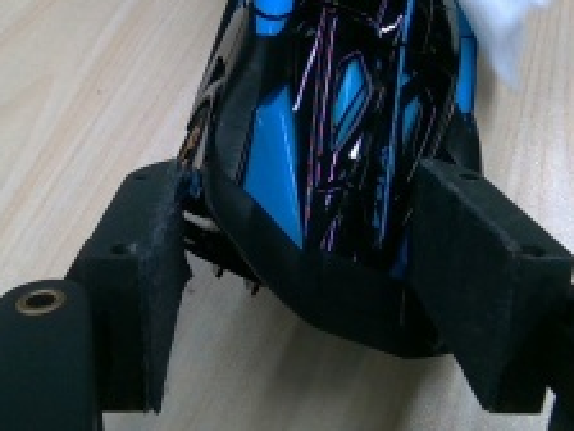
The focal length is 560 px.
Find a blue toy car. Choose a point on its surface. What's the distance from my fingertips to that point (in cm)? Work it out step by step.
Where the fingertips would meet: pixel (298, 203), depth ≈ 11.4 cm
Blue toy car: pixel (336, 98), depth ≈ 9.6 cm
Forward = object depth − fingertip depth = 9.6 − 11.4 = -1.8 cm
Right of the fingertips ≈ 0.5 cm
Down from the fingertips ≈ -1.9 cm
Distance = √(forward² + right² + down²) = √((-1.8)² + 0.5² + (-1.9)²) = 2.7 cm
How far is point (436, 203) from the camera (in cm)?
8.5
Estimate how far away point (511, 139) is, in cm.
15.2
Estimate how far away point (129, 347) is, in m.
0.070
